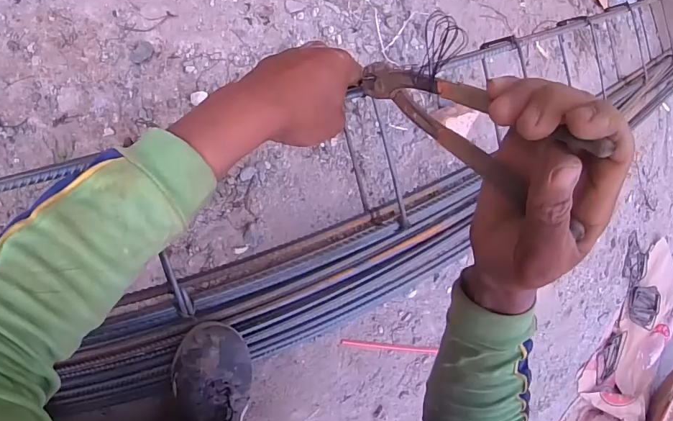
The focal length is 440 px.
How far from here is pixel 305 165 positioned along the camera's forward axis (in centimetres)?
62.8

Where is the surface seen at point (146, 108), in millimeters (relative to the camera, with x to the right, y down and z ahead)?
(-241, -127, 515)

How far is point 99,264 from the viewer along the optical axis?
20.8 cm

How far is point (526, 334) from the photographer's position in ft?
0.97

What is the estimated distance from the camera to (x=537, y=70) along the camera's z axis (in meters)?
0.83

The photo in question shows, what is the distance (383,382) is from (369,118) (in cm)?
42.8

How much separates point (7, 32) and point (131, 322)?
40.7 centimetres

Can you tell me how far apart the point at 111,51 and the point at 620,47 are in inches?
50.60

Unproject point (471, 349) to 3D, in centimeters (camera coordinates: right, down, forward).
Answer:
(10.5, 10.8, 31.3)

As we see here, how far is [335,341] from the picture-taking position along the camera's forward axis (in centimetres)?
65.3

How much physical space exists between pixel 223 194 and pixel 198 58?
18.6cm

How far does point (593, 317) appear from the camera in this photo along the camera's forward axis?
99.4cm

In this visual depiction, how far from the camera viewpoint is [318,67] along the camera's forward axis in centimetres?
31.7

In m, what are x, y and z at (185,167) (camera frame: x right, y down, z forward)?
(-0.086, -0.024, 0.243)

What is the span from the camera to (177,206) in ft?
0.79

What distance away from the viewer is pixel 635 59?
40.89 inches
